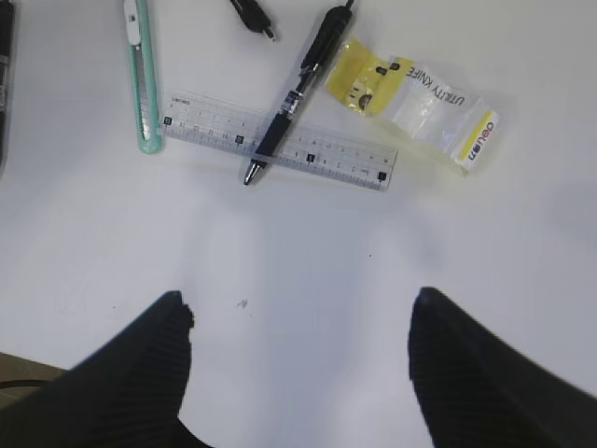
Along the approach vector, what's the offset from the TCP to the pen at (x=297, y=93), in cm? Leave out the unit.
21.7
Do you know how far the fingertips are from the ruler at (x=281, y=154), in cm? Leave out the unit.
20.4
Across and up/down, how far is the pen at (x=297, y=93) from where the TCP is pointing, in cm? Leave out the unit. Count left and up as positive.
-0.5, 1.4
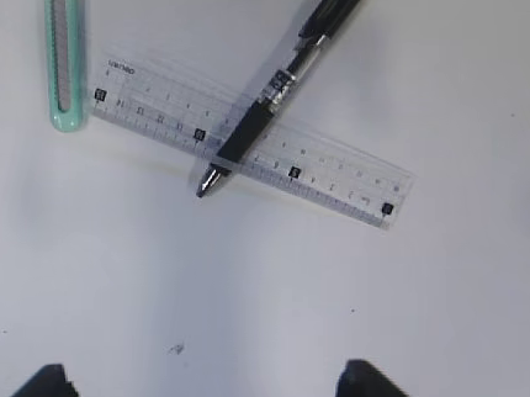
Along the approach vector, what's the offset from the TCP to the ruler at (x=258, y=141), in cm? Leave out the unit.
19.3
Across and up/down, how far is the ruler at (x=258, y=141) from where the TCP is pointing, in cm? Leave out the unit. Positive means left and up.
-3.3, 0.1
